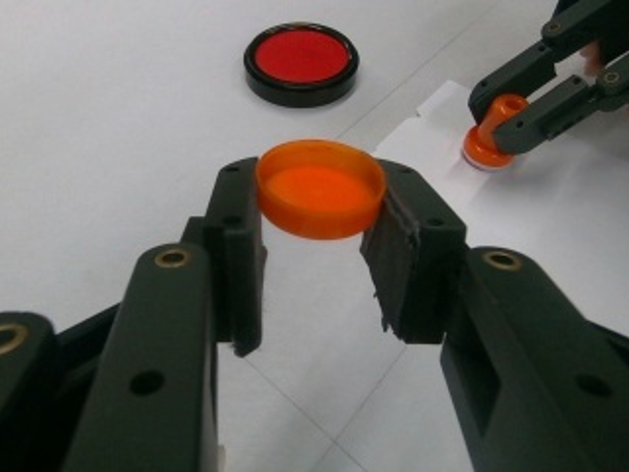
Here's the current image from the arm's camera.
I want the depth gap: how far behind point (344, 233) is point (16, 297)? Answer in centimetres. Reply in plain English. The front-to-back separation from point (344, 233) back to point (16, 297) is 7.0 cm.
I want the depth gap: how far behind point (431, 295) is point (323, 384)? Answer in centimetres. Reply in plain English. The front-to-back separation from point (431, 295) back to point (323, 384) is 6.9 cm.
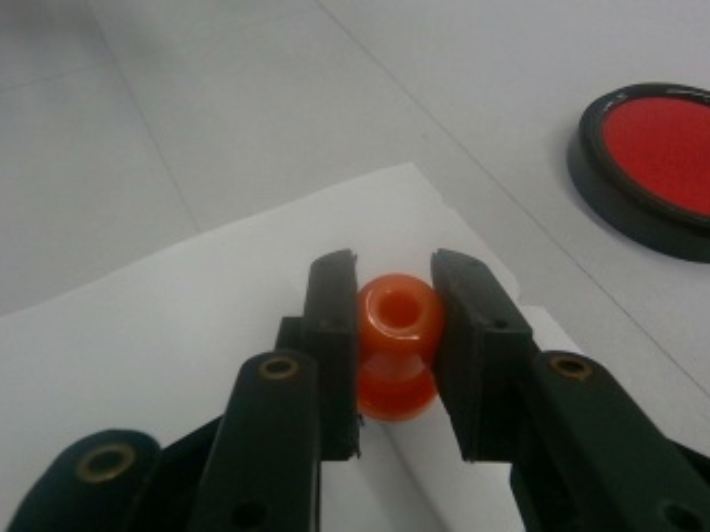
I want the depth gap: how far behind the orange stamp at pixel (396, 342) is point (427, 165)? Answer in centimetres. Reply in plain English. The front-to-back separation from the orange stamp at pixel (396, 342) back to point (427, 165) is 8.0 cm.
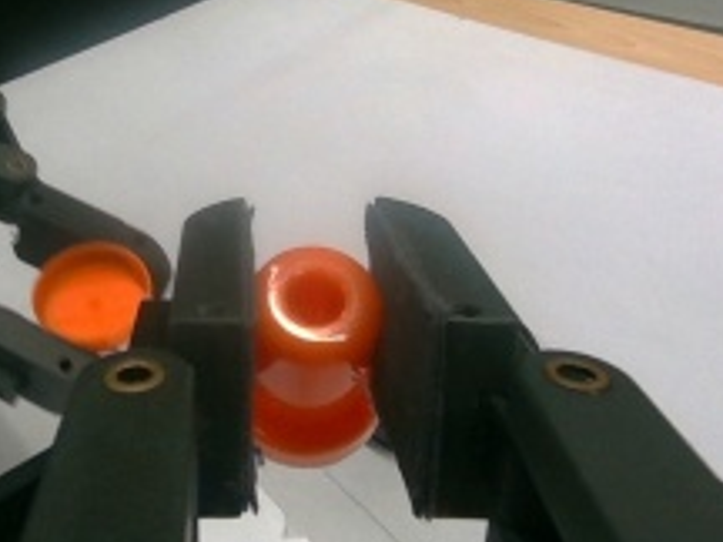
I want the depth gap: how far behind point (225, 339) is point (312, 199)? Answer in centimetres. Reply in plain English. The front-to-back separation from point (225, 339) back to point (312, 199) is 27.9 cm.
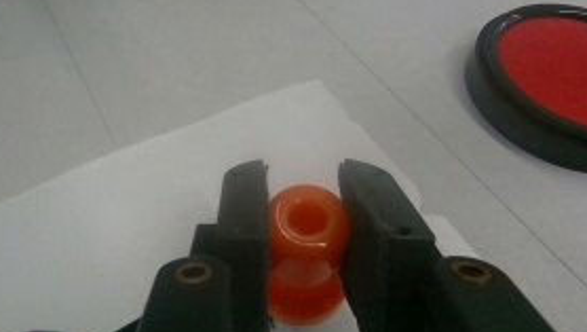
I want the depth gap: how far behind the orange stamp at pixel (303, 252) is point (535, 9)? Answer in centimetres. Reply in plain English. The front-to-back separation from the orange stamp at pixel (303, 252) back to point (535, 9) is 9.4 cm.
